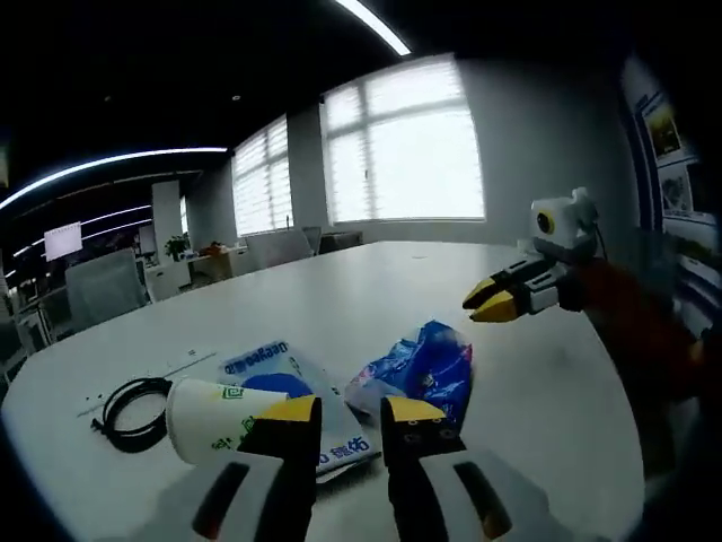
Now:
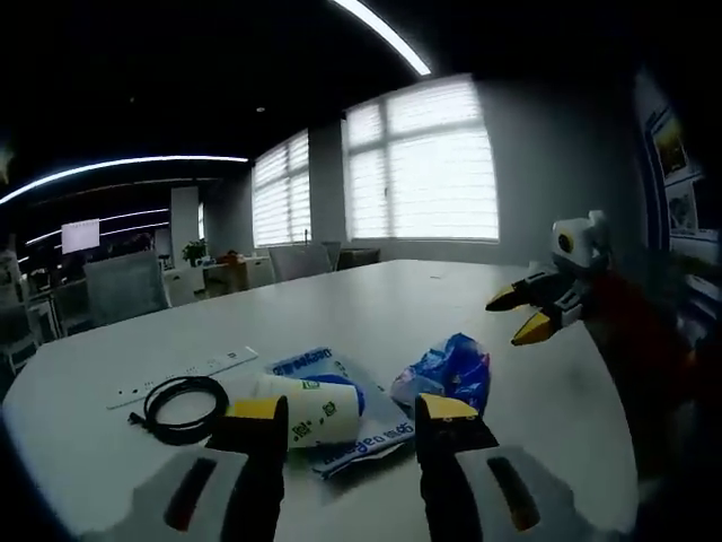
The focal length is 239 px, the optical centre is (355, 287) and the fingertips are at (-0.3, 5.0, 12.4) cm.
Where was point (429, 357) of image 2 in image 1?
[398, 350]
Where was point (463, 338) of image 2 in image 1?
[437, 326]
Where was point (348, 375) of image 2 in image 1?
[301, 373]
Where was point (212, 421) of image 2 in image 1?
[161, 425]
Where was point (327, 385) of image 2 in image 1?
[252, 393]
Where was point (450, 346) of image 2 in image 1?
[423, 336]
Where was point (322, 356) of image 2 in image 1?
[277, 351]
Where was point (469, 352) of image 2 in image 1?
[446, 344]
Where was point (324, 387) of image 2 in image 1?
[247, 396]
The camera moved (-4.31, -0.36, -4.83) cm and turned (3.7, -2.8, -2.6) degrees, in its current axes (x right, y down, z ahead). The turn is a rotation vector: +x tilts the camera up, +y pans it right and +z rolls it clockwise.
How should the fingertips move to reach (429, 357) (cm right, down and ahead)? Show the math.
In image 1: (398, 350)
Lens distortion: too large to triangulate
Depth ≈ 31.4 cm
Right of the camera ≈ 10.4 cm
Down from the camera ≈ 9.8 cm
From the fingertips = (right, down, depth) − fingertips = (10.4, 9.8, 31.4) − (-0.3, 5.0, 12.4) = (10.7, 4.8, 19.0) cm
Between the fingers? no
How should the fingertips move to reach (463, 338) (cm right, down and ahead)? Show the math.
In image 1: (437, 326)
Lens distortion: too large to triangulate
Depth ≈ 29.9 cm
Right of the camera ≈ 14.8 cm
Down from the camera ≈ 6.9 cm
From the fingertips = (right, down, depth) − fingertips = (14.8, 6.9, 29.9) − (-0.3, 5.0, 12.4) = (15.1, 1.9, 17.5) cm
Between the fingers? no
